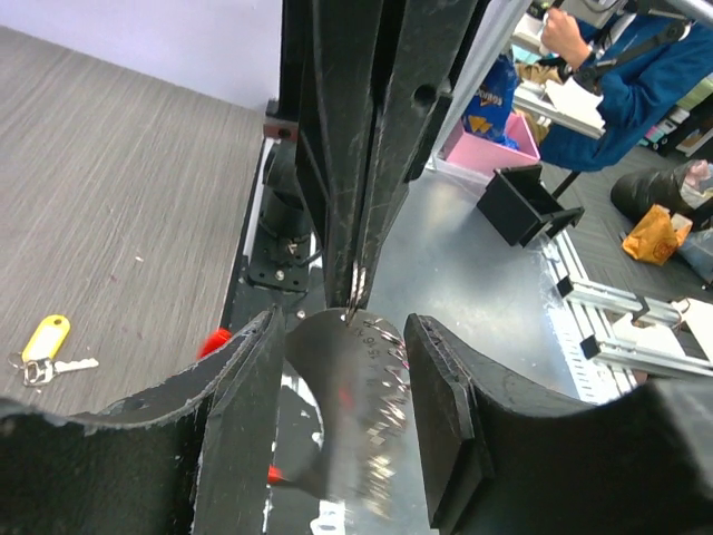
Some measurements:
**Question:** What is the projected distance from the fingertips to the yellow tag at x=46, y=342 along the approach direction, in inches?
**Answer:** 4.3

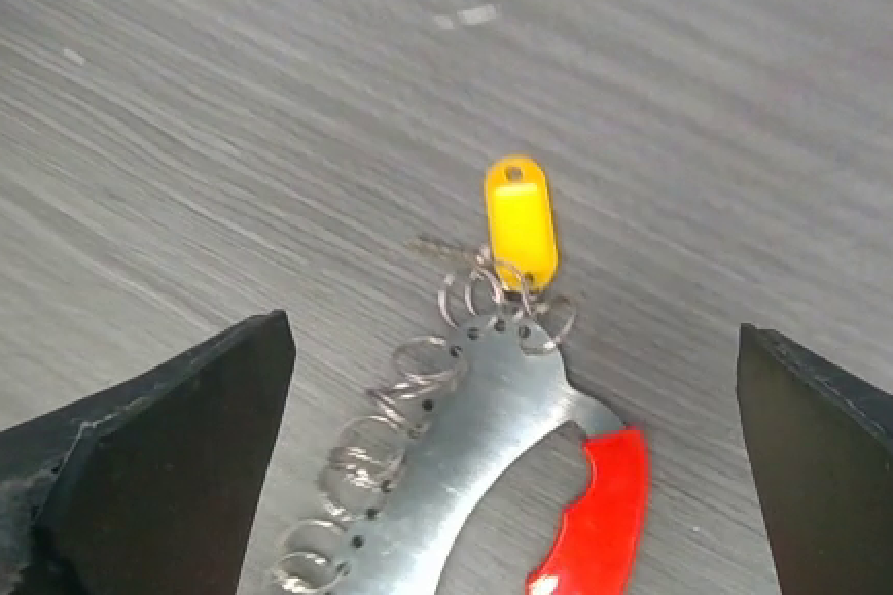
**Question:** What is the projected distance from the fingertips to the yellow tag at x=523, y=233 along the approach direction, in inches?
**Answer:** 4.0

